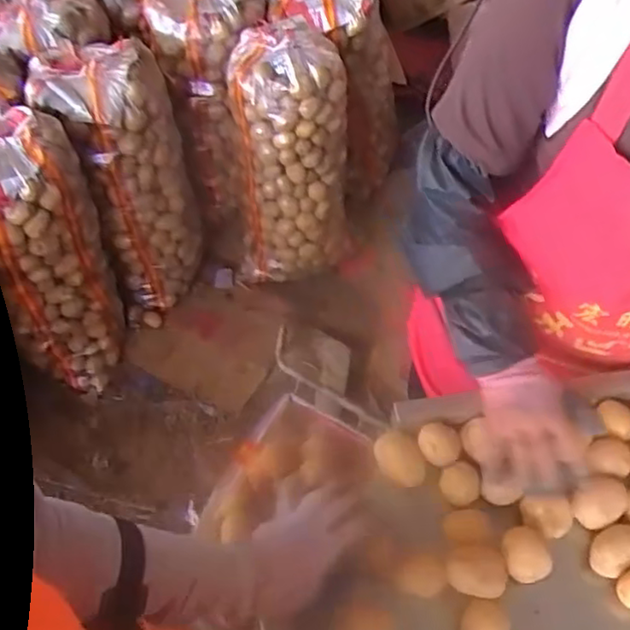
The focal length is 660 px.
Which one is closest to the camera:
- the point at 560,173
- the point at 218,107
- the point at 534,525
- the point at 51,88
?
the point at 560,173

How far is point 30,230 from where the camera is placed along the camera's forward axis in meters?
1.183

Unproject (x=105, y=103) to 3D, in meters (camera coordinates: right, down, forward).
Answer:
(-0.395, -0.398, 1.245)

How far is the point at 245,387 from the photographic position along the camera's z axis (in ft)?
5.314

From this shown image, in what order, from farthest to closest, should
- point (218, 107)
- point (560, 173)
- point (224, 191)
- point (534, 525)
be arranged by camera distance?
point (224, 191) → point (218, 107) → point (534, 525) → point (560, 173)

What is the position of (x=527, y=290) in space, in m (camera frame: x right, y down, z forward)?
(0.243, -0.028, 0.754)

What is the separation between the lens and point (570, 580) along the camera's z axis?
687mm

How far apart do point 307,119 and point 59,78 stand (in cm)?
48.4

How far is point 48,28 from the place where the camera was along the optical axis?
127.2cm

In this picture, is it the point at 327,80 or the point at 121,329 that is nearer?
the point at 327,80

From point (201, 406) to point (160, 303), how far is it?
0.919 feet

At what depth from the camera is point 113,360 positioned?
61.58 inches

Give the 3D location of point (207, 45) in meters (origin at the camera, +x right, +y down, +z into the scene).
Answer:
(-0.224, -0.559, 1.373)

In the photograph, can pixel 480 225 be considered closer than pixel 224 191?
Yes

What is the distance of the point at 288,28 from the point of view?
4.410 feet

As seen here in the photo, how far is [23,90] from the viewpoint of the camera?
49.08 inches

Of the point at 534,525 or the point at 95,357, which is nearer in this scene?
the point at 534,525

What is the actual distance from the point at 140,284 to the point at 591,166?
1.178 metres

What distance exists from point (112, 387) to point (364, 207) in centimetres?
86.8

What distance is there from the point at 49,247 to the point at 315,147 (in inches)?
23.12

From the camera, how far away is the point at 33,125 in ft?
3.707

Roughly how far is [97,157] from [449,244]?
84.2 centimetres

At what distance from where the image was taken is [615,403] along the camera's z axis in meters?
0.785
